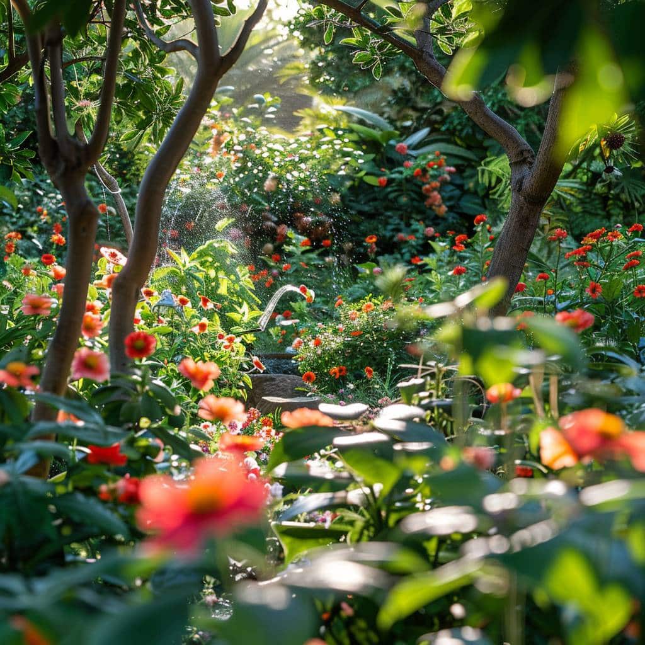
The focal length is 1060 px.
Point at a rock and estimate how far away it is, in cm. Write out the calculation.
Location: (286, 404)
Edges: (257, 405), (320, 401)
Size in pixels = √((320 - 257)² + (405 - 401)²) = 63 px
Real size ≈ 28.6 cm
Distance from the camera = focal length · real size / size in pixels = 1060 · 28.6 / 63 = 481.2 cm
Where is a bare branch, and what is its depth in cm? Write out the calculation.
Location: (551, 142)
Edges: (539, 198), (570, 65)
Size in pixels = √((570 - 539)² + (198 - 65)²) = 137 px
Real size ≈ 40.2 cm
Distance from the camera = focal length · real size / size in pixels = 1060 · 40.2 / 137 = 311.0 cm
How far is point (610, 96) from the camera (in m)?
1.435
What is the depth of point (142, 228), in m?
2.348
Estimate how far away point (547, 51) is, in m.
1.456
